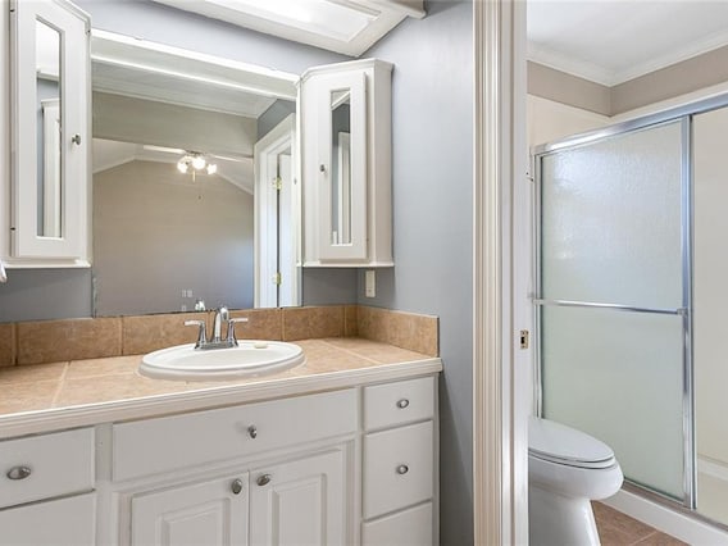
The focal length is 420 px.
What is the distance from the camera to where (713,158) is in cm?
228

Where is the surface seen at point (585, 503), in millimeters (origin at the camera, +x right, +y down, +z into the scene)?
(848, 885, 1647)

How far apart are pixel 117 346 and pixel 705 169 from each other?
2952 mm

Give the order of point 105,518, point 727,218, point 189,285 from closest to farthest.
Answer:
point 105,518 < point 189,285 < point 727,218

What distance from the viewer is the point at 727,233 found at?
7.49ft

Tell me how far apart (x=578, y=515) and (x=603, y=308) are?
1.02 meters

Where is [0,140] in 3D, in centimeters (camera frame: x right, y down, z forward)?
(-99, -36, 111)

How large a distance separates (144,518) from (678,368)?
2177mm

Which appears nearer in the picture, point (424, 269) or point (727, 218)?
point (424, 269)

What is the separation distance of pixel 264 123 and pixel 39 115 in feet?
2.64

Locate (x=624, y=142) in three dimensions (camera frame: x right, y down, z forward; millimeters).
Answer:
(1291, -646, 2130)

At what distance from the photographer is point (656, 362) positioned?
203cm

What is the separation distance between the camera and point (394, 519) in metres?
1.37

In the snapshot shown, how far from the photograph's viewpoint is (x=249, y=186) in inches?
69.0

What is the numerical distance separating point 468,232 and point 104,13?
4.83 ft

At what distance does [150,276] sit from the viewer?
153 centimetres

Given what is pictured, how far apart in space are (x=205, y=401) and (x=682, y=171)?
2164mm

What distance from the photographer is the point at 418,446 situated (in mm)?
1414

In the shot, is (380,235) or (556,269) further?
(556,269)

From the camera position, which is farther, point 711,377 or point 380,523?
point 711,377

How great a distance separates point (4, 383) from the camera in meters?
1.09

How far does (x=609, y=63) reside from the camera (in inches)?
99.9

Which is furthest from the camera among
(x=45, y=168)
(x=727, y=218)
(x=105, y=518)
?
(x=727, y=218)
